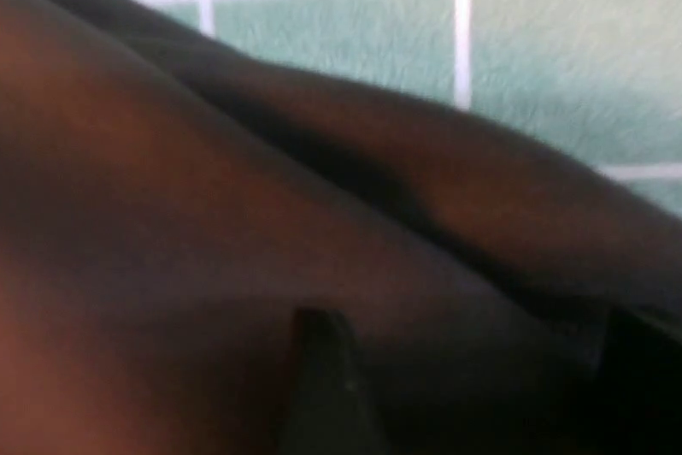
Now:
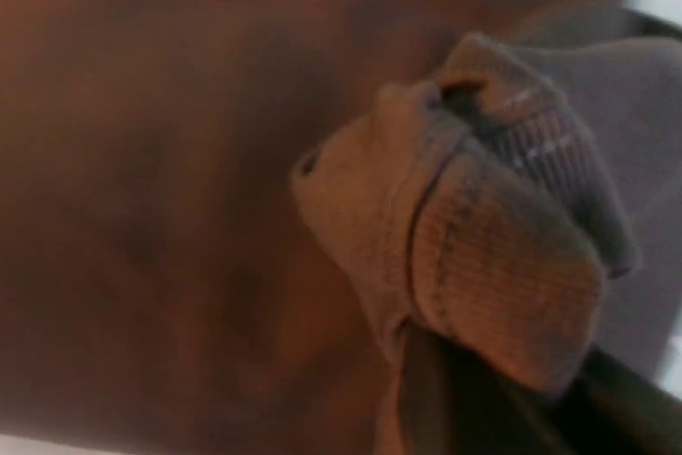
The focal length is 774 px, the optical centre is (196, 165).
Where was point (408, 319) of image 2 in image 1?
on the gripper
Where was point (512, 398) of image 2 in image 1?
on the gripper
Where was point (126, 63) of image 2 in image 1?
out of view
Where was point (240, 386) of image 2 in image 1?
out of view
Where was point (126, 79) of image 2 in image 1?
out of view
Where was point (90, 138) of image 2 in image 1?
out of view
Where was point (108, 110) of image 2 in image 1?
out of view
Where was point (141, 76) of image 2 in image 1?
out of view
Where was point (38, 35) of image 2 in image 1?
out of view
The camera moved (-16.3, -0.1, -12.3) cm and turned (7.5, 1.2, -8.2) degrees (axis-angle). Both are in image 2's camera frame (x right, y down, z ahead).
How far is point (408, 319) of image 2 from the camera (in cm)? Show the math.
Same point in image 1: it moves with the camera, so can't triangulate
Estimated depth ~ 10.0 cm
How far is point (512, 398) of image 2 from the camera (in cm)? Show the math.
Same point in image 1: it moves with the camera, so can't triangulate
Estimated depth ~ 8.6 cm
